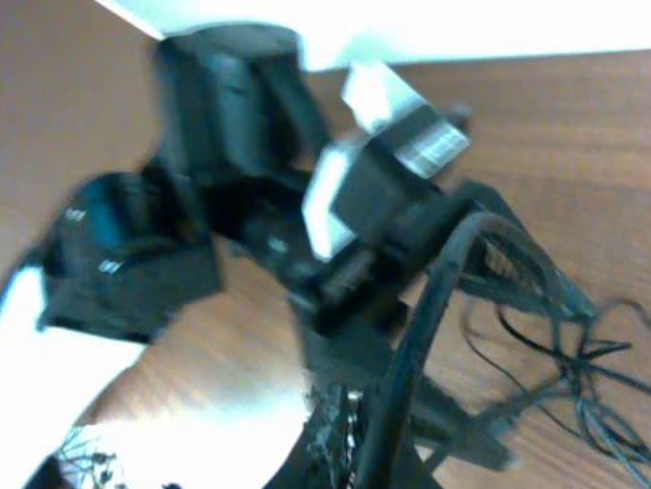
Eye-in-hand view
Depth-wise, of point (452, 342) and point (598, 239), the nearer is point (598, 239).
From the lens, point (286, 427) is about 606 mm away.
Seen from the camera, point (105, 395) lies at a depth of 977 mm.
